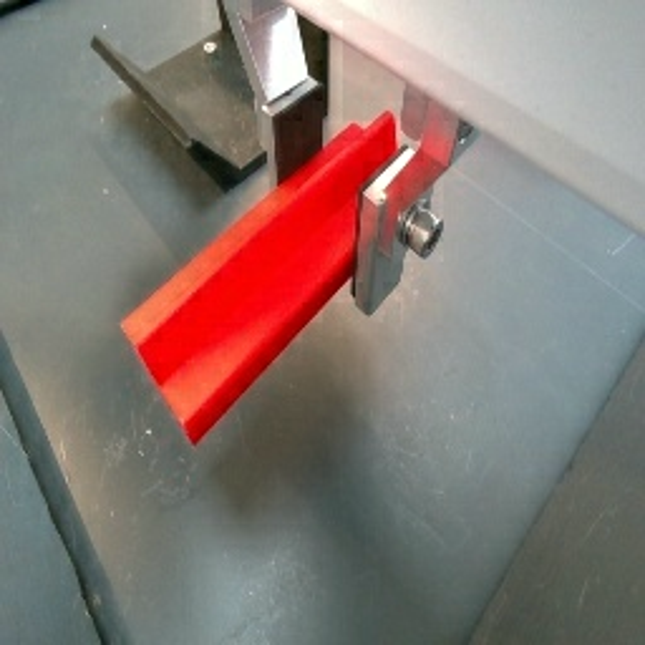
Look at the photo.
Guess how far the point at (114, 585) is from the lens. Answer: 14.7 cm
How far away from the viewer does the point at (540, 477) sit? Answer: 16.0 cm
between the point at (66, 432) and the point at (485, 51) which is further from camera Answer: the point at (66, 432)
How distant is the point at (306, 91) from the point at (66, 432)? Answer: 15.1 cm
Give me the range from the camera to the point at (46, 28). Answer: 34.0 cm
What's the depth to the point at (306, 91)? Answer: 13.8 cm
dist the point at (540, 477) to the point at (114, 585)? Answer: 17.1 cm
